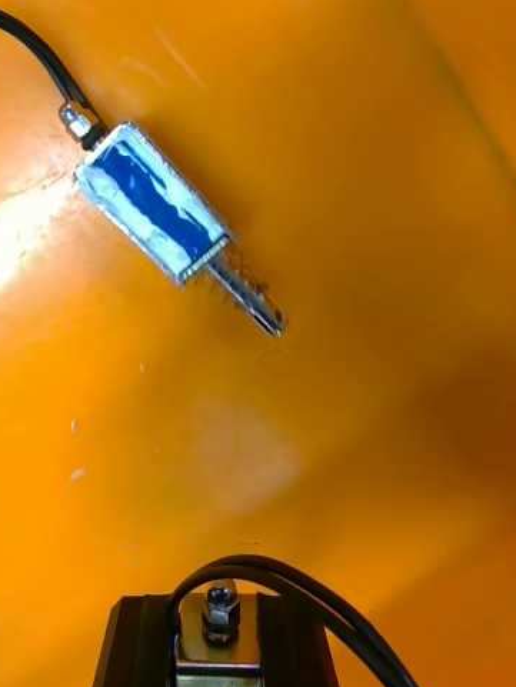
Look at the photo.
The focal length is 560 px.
The point at column 215, row 409 has a depth from the camera of one hundred forty-one millimetres.
From the look of it, the point at column 29, row 319 is one hundred twenty-seven millimetres from the camera.
Along the camera's viewing axis, the point at column 372, row 117 is one hundred twenty-two millimetres out.
The distance from the point at column 302, row 113 to the point at column 215, row 409 is seventy-one millimetres.
Along the camera's viewing axis, the point at column 30, row 153 is one hundred fifteen millimetres out.
From the viewpoint of this photo, the point at column 226, row 97 is one hundred seventeen millimetres away.
In this image, the depth of the point at column 25, row 527 is roughly one hundred forty-six millimetres.
